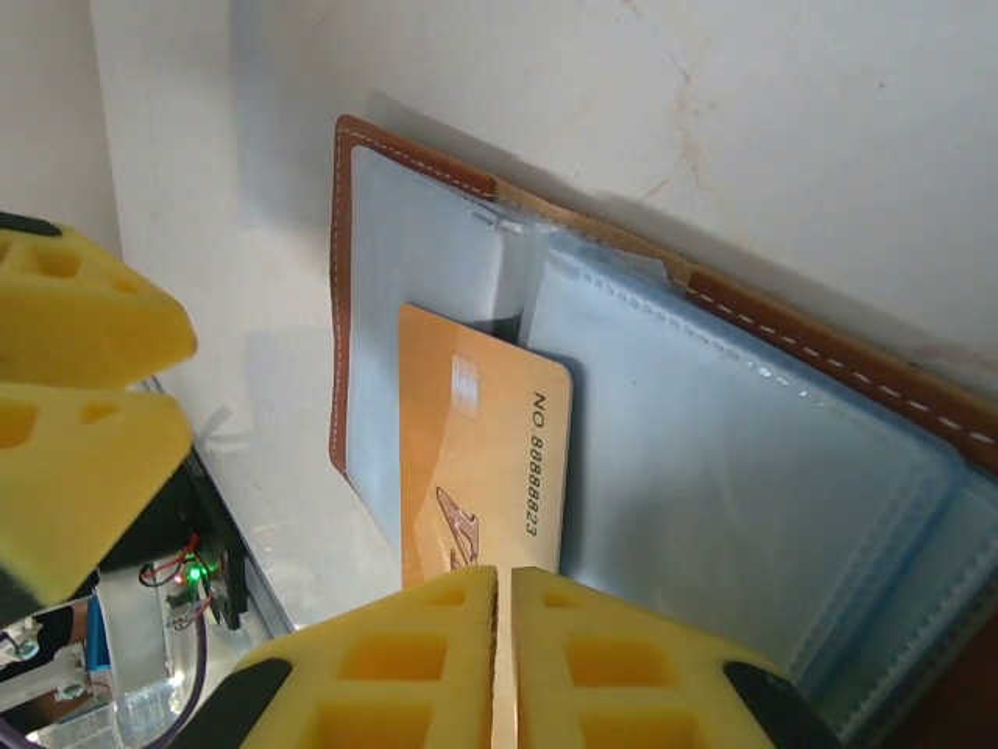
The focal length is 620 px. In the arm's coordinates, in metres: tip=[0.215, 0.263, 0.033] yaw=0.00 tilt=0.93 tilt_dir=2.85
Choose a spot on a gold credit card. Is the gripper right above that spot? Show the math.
Gold credit card: at (476, 453)
Going straight down, the gripper lands at: (571, 564)
Error right in the image ≈ -0.021 m
Error up in the image ≈ 0.014 m
Image right, in the arm's axes = (cos(yaw), sin(yaw)) = (cos(0.00), sin(0.00)) = (1.000, 0.000)
Image up, in the arm's axes = (-sin(yaw), cos(yaw)) = (0.000, 1.000)
Move = error right × image right + error up × image up = -0.021 × (1.000, 0.000) + 0.014 × (0.000, 1.000) = (-0.021, 0.014) m
Target = tip + move = (0.215, 0.263) + (-0.021, 0.014) = (0.194, 0.277) m
Distance to move = √((-0.021)² + 0.014²) = 0.025 m
Lined up (within 0.02 m)? 0.025 ≥ 0.02, so no
